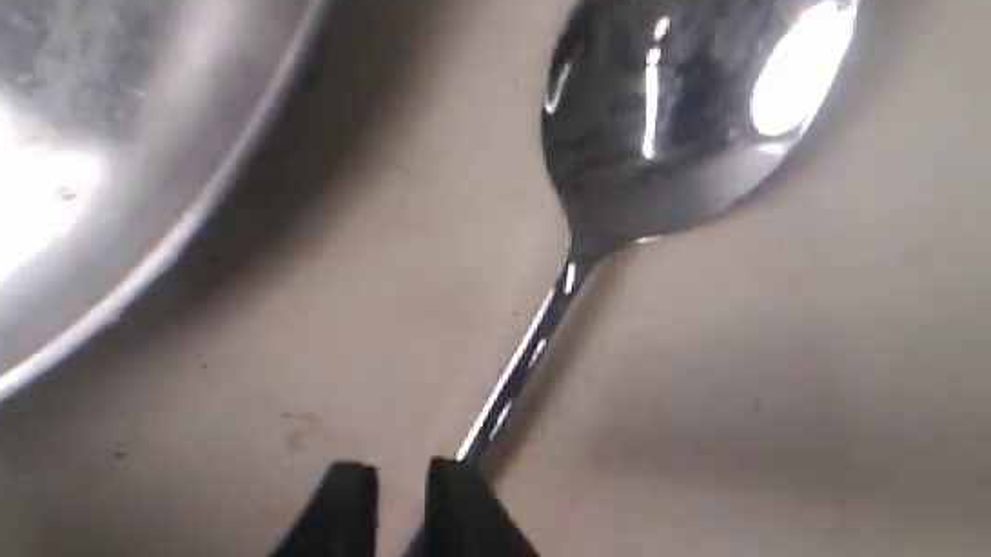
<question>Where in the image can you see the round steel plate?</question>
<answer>column 13, row 127</answer>
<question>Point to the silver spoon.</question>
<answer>column 719, row 53</answer>
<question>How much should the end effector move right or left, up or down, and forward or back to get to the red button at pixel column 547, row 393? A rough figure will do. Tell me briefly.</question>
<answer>I can't find the red button in this picture.</answer>
